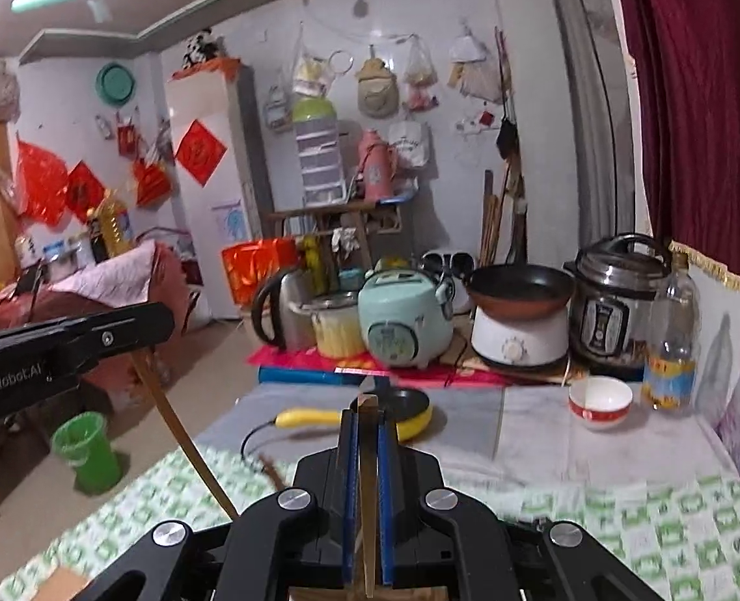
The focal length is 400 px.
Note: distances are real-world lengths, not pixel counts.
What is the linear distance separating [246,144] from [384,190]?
1001 mm

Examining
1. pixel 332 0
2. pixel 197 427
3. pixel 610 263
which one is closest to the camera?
pixel 610 263

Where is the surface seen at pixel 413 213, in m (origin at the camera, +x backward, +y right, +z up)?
(-2.423, 0.268, 0.540)

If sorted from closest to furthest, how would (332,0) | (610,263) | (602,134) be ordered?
(610,263)
(602,134)
(332,0)

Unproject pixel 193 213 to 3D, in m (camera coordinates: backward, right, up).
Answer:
(-2.503, -1.197, 0.601)

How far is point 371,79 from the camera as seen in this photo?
2.14 m

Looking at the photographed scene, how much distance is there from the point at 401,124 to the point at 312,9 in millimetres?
1029

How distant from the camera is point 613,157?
181.5 cm

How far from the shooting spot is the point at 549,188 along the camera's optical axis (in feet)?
6.47

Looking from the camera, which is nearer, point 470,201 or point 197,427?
point 197,427

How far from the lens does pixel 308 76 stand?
7.382ft

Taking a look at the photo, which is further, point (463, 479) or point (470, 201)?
point (470, 201)

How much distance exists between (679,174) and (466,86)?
1.65 m

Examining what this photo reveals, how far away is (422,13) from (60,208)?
249.4 centimetres

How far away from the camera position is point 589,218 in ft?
6.51

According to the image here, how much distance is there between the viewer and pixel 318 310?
1.00 meters

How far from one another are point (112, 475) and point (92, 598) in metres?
1.66

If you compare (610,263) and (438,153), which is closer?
(610,263)

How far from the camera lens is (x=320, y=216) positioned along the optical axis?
7.199 ft

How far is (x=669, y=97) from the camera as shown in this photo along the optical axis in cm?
64.1

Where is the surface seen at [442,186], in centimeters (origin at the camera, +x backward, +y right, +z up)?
(-232.5, 43.3, 68.6)

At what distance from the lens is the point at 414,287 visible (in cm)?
89.5

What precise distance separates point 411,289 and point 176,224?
2.62 meters
